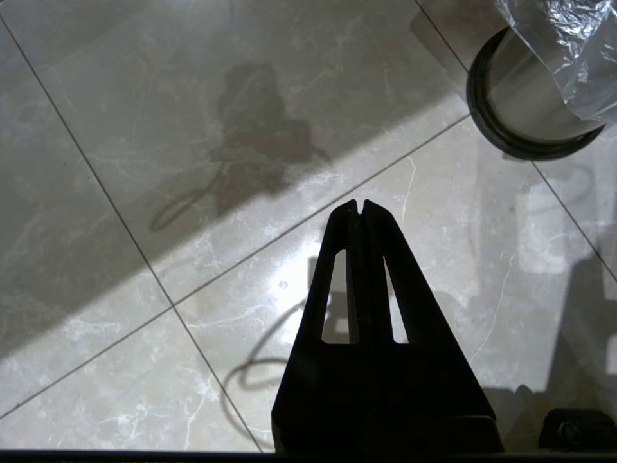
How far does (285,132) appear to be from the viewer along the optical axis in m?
0.699

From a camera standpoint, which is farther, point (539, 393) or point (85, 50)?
point (85, 50)

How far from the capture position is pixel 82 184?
0.703m

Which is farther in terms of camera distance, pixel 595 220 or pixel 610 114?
pixel 595 220

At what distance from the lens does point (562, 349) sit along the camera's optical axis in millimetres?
628

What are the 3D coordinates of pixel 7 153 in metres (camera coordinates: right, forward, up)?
(-0.506, 0.718, 0.131)

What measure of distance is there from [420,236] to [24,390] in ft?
2.239

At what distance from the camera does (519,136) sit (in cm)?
64.2

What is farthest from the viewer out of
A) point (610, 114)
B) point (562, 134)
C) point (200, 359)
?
point (200, 359)

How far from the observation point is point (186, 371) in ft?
2.173

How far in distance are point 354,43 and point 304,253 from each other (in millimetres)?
367

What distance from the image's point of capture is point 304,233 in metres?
0.677

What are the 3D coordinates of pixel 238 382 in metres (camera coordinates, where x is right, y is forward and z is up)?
(-0.110, 0.656, -0.240)

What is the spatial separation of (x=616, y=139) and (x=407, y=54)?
369 mm

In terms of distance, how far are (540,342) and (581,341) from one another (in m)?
0.064

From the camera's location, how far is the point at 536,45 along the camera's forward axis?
395mm

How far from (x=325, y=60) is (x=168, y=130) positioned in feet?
0.947

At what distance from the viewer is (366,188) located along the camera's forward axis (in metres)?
0.679

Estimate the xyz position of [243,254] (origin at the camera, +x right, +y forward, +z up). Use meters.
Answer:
(-0.103, 0.677, -0.038)

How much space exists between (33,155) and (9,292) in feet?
0.754

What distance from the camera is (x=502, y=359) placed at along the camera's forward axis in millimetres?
633

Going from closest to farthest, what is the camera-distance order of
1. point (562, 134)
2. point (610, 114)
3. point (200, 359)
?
point (610, 114) < point (562, 134) < point (200, 359)
